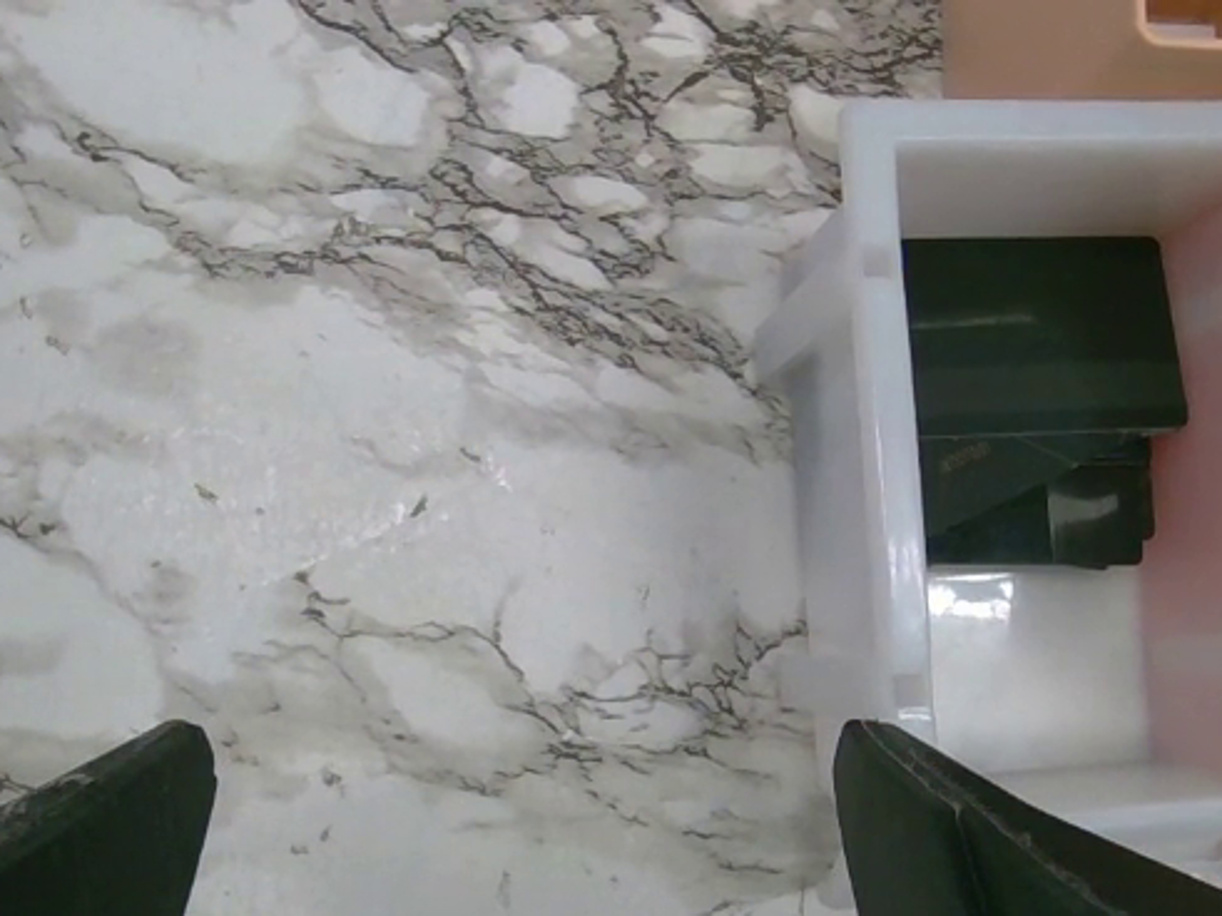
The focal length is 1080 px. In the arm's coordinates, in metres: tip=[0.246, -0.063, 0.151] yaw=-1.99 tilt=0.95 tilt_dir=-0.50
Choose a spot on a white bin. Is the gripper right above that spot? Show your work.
White bin: at (1173, 695)
Going straight down, the gripper lands at: (489, 720)
Offset right in the picture ~ 0.187 m
Offset up in the picture ~ 0.006 m
Picture right, in the arm's axes = (cos(yaw), sin(yaw)) = (cos(-1.99), sin(-1.99)) = (-0.407, -0.913)
Picture up, in the arm's axes = (-sin(yaw), cos(yaw)) = (0.913, -0.407)
Move = offset right * picture right + offset up * picture up = 0.187 * (-0.407, -0.913) + 0.006 * (0.913, -0.407) = (-0.071, -0.173) m
Goal = tip + move = (0.246, -0.063) + (-0.071, -0.173) = (0.175, -0.236) m
Distance to move = sqrt((-0.071)**2 + (-0.173)**2) = 0.187 m
Lined up (within 0.02 m)? 0.187 >= 0.02, so no
